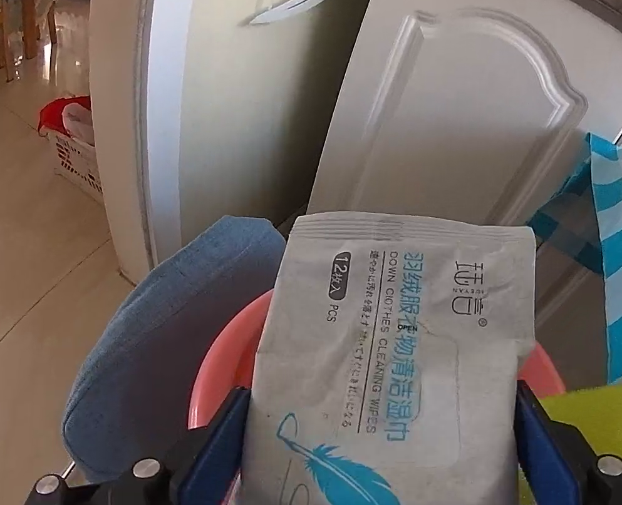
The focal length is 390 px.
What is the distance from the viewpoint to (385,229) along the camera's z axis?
142 mm

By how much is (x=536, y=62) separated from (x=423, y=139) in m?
0.209

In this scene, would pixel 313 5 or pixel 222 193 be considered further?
pixel 222 193

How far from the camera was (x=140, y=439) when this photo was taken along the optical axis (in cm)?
21.2

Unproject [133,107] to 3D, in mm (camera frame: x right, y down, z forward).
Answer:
(-191, -153, 354)

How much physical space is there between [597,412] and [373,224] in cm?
11.8

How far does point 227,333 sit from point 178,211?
1.135 feet

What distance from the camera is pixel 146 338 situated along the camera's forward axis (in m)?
0.222

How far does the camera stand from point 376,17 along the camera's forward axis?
47.8 centimetres

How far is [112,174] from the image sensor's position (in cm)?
52.6

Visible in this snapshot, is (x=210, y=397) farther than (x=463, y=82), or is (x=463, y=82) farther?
(x=463, y=82)

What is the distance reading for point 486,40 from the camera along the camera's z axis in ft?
1.362

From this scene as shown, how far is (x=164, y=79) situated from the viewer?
34.5cm

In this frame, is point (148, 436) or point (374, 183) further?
point (374, 183)

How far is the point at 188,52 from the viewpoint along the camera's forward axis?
385mm

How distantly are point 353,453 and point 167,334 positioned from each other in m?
0.179

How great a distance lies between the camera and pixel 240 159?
62.0 centimetres

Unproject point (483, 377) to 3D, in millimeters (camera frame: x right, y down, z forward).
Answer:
(49, 36, 98)

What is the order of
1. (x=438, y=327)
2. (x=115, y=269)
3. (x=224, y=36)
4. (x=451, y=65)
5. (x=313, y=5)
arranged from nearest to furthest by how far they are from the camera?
(x=438, y=327) < (x=224, y=36) < (x=451, y=65) < (x=313, y=5) < (x=115, y=269)

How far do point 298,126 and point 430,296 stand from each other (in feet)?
2.141

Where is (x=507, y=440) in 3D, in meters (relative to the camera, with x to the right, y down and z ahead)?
(0.051, 0.050, 0.083)

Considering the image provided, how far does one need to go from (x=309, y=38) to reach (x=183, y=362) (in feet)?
1.744

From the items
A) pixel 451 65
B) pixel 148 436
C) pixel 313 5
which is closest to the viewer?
pixel 148 436
